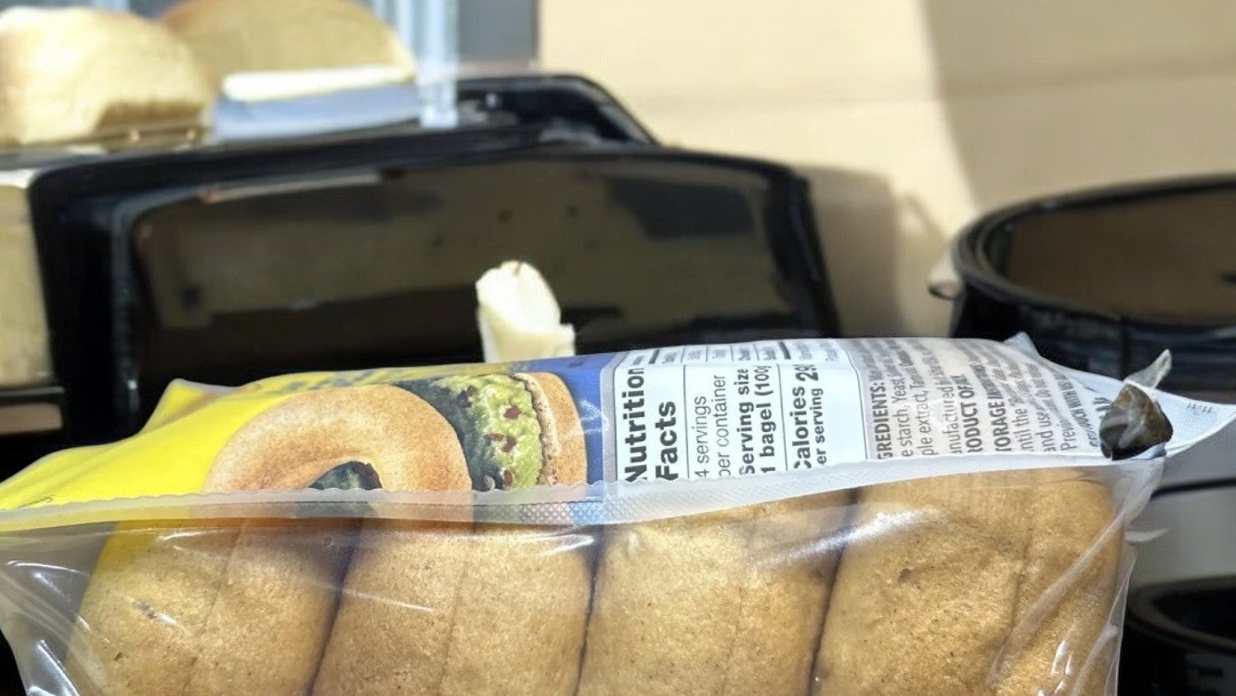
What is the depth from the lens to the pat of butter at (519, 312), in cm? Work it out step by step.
Edges: (517, 260), (517, 361)
Real size across the view ≈ 3.7 cm
Size in pixels = 361 - 260 = 101 px
Focal length ≈ 1770 px
Distance from the camera = focal length * real size / size in pixels = 1770 * 3.7 / 101 = 64.8 cm
